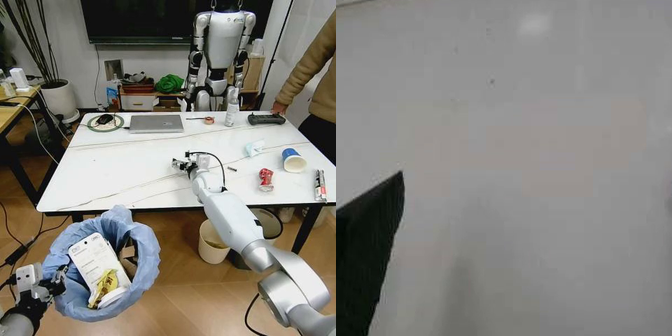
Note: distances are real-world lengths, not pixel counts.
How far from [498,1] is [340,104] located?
11.9 cm

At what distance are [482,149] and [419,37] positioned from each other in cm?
11.3

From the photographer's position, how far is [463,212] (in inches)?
5.88

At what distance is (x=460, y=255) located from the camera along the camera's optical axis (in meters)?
0.137

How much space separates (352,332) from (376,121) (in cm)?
12.9

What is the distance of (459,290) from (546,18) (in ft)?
0.505

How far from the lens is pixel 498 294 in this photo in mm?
124

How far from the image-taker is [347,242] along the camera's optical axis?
0.087 meters

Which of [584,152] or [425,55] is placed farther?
[425,55]

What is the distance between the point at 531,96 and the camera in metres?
0.187

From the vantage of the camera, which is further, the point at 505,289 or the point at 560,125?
the point at 560,125

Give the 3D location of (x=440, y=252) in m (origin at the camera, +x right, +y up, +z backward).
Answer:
(-0.025, -0.024, -0.140)

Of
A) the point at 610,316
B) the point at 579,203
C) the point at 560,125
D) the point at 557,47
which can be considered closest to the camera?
the point at 610,316

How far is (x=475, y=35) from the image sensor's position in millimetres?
238

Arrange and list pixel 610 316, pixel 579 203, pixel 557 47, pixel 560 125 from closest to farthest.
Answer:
pixel 610 316 → pixel 579 203 → pixel 560 125 → pixel 557 47

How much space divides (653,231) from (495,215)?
60 millimetres

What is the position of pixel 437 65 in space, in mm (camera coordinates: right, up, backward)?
(-40, 47, -225)

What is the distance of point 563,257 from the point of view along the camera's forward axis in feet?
0.416

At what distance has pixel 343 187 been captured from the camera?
0.175 meters

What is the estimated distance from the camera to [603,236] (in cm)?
12.9

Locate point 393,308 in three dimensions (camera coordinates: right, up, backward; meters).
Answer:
(-0.039, -0.038, -0.129)

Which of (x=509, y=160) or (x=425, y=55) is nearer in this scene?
(x=509, y=160)

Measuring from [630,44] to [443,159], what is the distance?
0.113 metres
